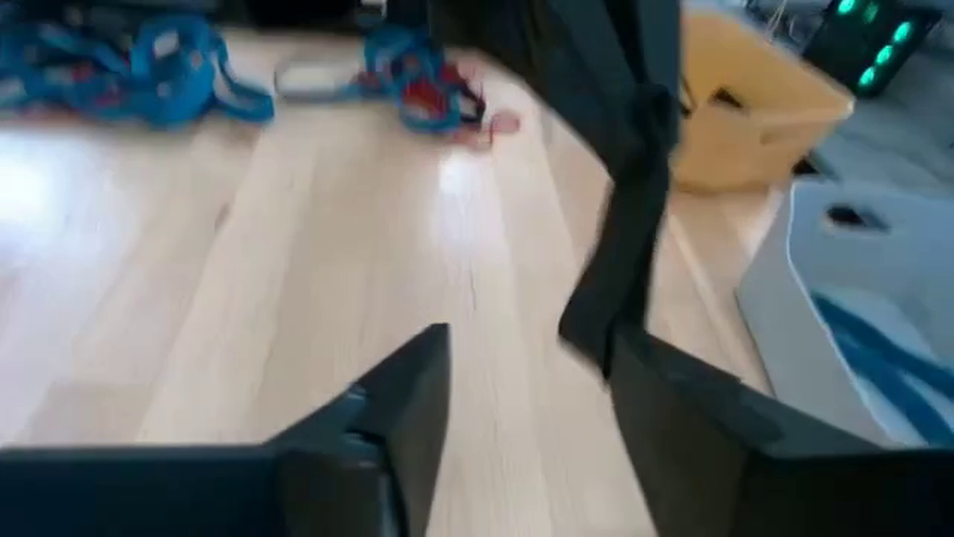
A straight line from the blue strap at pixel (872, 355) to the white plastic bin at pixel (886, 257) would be 7.5 cm long.
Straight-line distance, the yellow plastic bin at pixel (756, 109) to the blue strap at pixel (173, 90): 51.2 cm.
